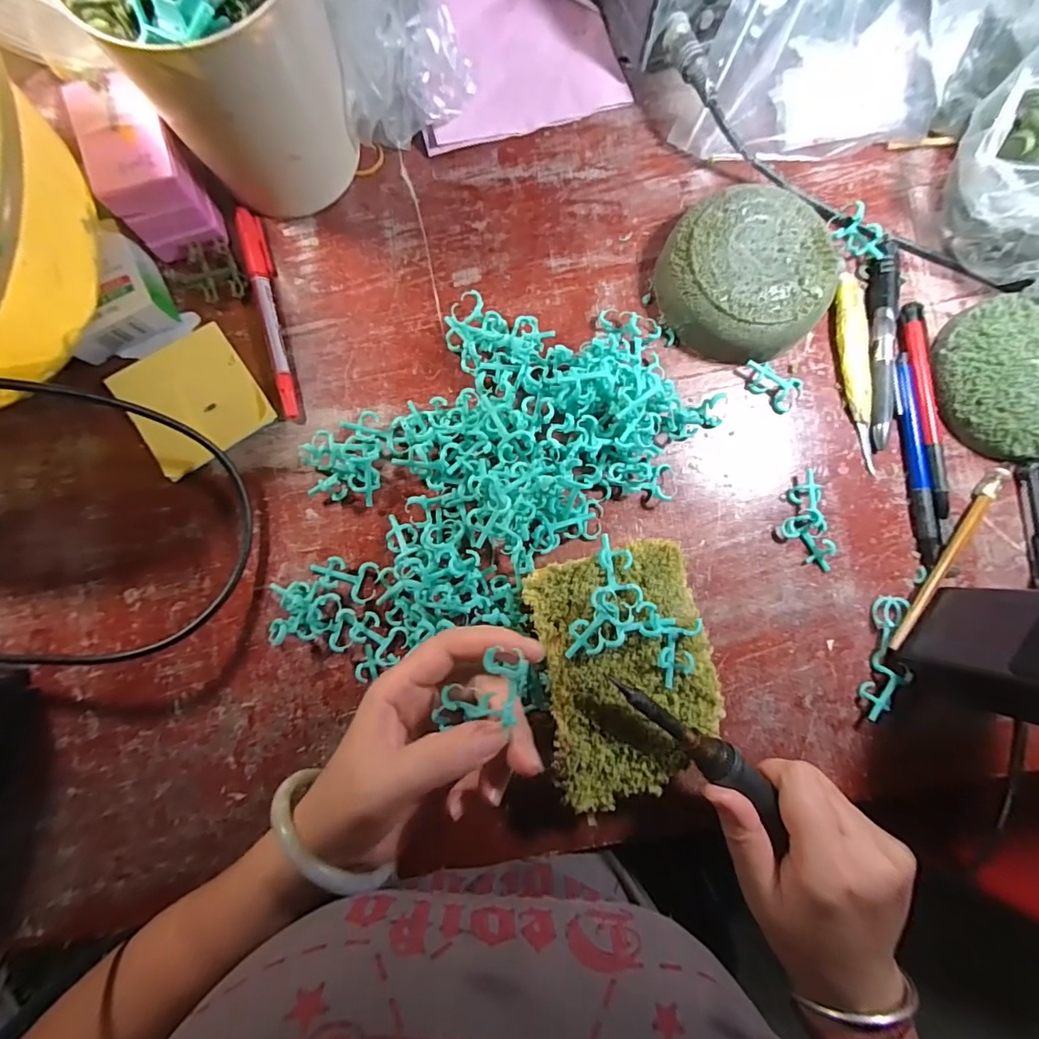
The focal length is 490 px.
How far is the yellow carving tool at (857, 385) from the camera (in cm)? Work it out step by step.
Opposite edges: (855, 276), (865, 465)
Actual span parallel to the image plane ≈ 12.5 cm
Span in pixels = √((865 - 855)² + (465 - 276)²) = 189 px
Distance from the camera = focal length × actual span / span in pixels = 490 × 12.5 / 189 = 32.4 cm
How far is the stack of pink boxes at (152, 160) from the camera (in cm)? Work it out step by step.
Opposite edges: (73, 81), (185, 258)
Actual span parallel to the image plane ≈ 12.6 cm
Span in pixels = √((185 - 73)² + (258 - 81)²) = 209 px
Distance from the camera = focal length × actual span / span in pixels = 490 × 12.6 / 209 = 29.5 cm
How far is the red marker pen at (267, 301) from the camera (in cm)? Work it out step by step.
Opposite edges: (244, 208), (297, 420)
Actual span parallel to the image plane ≈ 14.0 cm
Span in pixels = √((297 - 244)² + (420 - 208)²) = 219 px
Distance from the camera = focal length × actual span / span in pixels = 490 × 14.0 / 219 = 31.3 cm
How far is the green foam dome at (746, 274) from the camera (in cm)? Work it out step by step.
Opposite edges: (652, 273), (841, 273)
Actual span parallel to the image plane ≈ 12.0 cm
Span in pixels = 841 - 652 = 189 px
Distance from the camera = focal length × actual span / span in pixels = 490 × 12.0 / 189 = 31.1 cm
